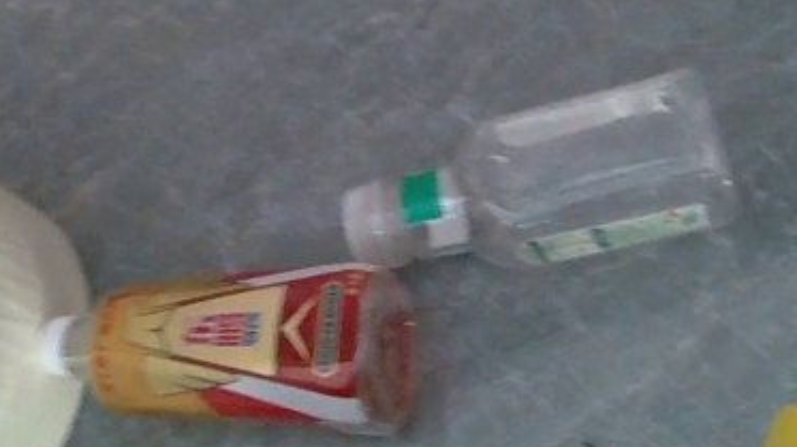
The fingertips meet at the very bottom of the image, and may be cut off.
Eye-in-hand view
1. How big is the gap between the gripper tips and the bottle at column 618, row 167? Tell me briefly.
About 26.3 cm from the bottle at column 618, row 167.
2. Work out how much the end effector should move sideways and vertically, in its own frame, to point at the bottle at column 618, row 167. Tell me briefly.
Go 10.9 cm to the right and 8.7 cm down.
